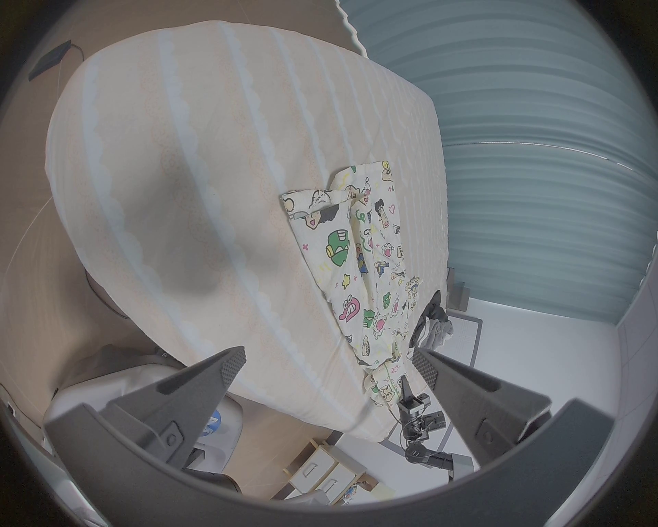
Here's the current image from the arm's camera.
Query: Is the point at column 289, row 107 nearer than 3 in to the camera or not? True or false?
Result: False
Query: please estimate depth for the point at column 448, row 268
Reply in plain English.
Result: Depth: 70.4 in.
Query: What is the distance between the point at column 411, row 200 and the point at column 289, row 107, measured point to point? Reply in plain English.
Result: About 17.8 in, straight-line.
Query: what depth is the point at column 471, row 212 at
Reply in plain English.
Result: The camera is 49.1 in from the point at column 471, row 212.
